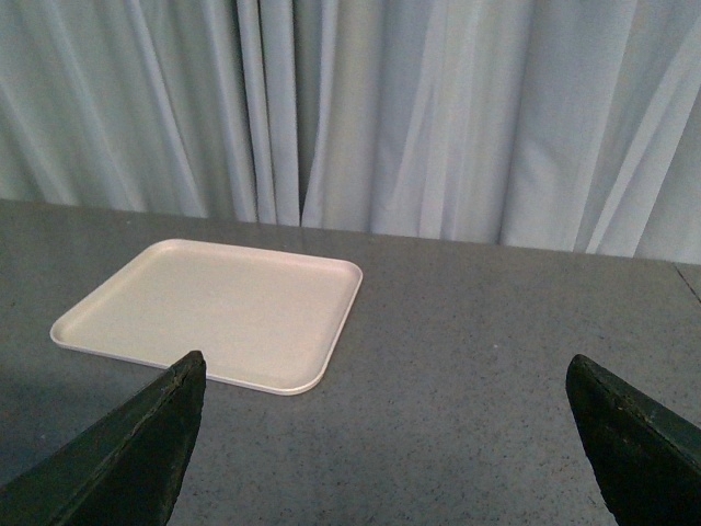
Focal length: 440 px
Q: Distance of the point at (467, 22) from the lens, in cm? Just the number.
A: 46.7
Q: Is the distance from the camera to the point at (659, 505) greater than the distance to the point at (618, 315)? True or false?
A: false
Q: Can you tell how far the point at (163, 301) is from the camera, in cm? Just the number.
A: 52.4
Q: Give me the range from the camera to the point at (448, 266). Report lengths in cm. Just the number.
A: 58.7
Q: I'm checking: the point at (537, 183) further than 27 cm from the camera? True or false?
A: true
